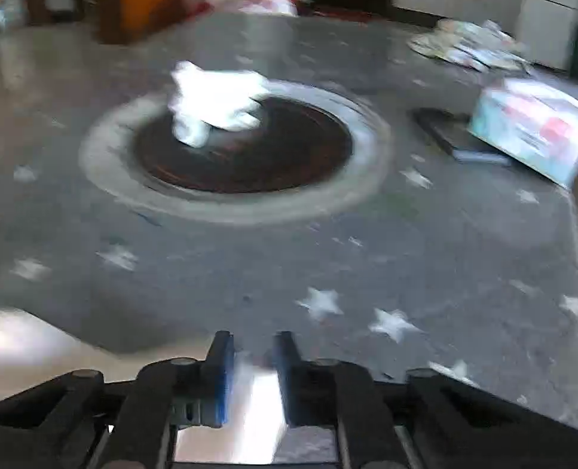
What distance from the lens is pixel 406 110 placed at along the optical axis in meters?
0.513

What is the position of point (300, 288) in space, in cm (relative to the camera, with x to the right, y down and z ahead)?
(0.7, 3.5, 28.0)

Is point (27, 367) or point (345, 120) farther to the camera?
point (345, 120)

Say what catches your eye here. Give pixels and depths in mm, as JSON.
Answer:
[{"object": "tissue box", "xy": [534, 131], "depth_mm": 382}]

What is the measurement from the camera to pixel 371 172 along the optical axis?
39.5cm

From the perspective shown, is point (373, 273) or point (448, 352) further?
point (373, 273)

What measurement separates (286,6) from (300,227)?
2.788 meters

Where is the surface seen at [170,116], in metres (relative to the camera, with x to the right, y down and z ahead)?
(-0.134, -0.135, 0.477)

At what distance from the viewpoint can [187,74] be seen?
468 mm

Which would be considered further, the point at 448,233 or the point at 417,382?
the point at 448,233

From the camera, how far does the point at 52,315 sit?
24.8 centimetres

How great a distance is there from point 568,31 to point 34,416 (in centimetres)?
410.0

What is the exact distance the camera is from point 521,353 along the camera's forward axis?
0.795 ft

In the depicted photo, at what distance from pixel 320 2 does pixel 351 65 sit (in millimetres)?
3972

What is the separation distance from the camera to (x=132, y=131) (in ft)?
1.464

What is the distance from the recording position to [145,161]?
399 mm

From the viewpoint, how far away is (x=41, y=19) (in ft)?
12.295

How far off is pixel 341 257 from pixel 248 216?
3.16 inches
